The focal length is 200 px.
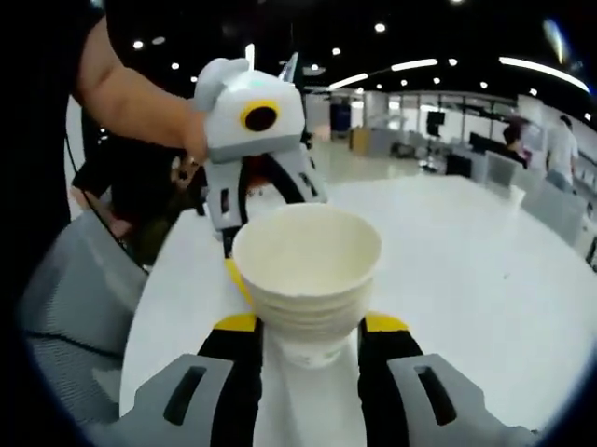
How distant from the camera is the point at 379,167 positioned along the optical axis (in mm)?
4016

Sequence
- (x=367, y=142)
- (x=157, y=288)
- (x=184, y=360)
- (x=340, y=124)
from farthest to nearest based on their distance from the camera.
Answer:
(x=340, y=124) > (x=367, y=142) > (x=157, y=288) > (x=184, y=360)

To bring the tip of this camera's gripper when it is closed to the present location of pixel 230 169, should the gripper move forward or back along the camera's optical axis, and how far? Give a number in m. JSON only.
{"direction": "forward", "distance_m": 0.023}

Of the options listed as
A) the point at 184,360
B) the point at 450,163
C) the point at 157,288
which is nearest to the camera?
the point at 184,360

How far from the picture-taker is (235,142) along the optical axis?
0.133 m

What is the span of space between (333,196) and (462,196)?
18.72 inches

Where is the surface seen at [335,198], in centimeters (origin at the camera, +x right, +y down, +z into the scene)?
(7.2, -7.1, 50.2)

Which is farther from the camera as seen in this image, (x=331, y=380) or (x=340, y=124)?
(x=340, y=124)

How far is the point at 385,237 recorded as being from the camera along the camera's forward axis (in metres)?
0.338

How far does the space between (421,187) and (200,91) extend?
67.1 centimetres

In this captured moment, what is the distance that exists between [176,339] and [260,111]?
24.9 cm

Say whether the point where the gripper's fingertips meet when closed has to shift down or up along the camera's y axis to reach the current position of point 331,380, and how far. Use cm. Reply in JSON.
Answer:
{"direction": "down", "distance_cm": 8.6}

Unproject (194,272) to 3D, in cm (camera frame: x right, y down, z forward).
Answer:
(-17.9, 7.3, 27.1)

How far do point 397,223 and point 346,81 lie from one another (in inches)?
240.89

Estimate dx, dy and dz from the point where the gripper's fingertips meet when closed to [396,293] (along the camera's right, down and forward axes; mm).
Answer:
(104, 32, 98)

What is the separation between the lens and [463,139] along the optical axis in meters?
3.551

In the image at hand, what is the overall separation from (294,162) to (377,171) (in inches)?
154.59

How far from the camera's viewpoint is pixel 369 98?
4.605 metres

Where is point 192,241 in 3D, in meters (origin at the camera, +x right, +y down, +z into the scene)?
(-0.231, 0.031, 0.349)

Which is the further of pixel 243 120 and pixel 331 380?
pixel 331 380

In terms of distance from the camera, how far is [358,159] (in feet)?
15.014

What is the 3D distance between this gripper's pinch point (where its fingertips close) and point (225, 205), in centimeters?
10.6

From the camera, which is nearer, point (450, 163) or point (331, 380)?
point (331, 380)

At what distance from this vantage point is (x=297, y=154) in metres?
0.165

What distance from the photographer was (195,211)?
1.565 feet

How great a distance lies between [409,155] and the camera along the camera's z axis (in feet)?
14.967

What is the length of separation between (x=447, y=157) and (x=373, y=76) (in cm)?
328.6
